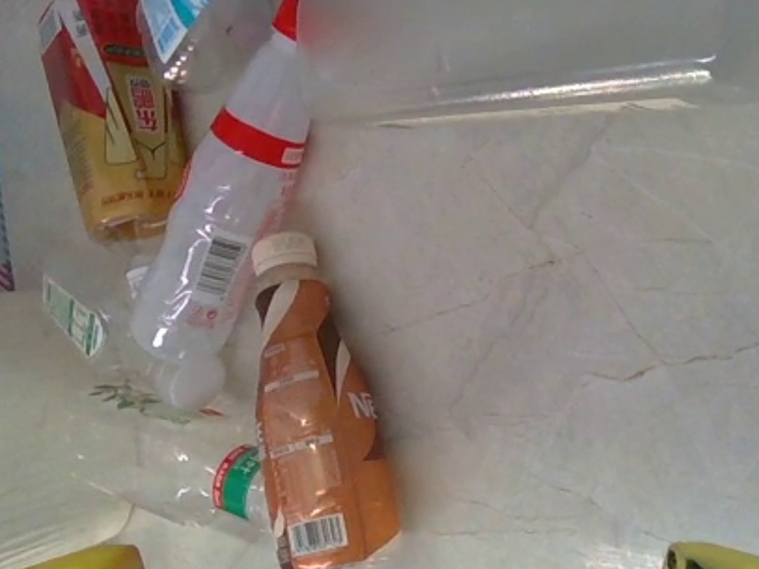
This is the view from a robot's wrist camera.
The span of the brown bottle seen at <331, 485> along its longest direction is 162 mm.
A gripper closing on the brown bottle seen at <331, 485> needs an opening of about 52 mm.
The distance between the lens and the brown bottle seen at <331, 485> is 321 mm.
